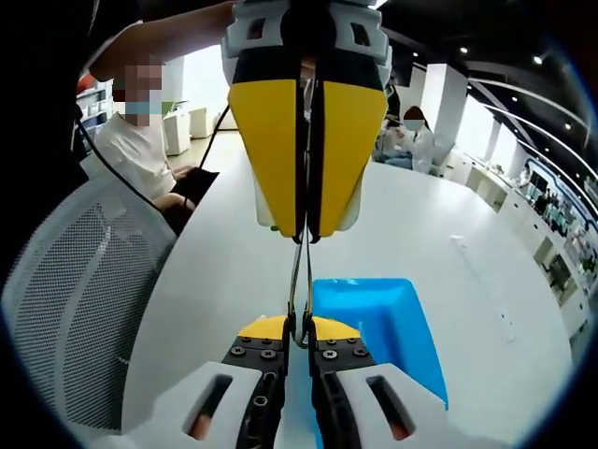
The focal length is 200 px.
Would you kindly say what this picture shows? A wide-angle view shows yellow and black gripper parts above a white table with a blue tray, with masked people seated in a bright room.
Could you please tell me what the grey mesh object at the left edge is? It appears to be the mesh back of a chair.
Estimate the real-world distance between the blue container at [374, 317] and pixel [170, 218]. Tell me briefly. Looks like 2.3 ft.
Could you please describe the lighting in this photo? Bright, with glare from the windows
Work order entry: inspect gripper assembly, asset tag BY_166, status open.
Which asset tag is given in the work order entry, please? BY_166
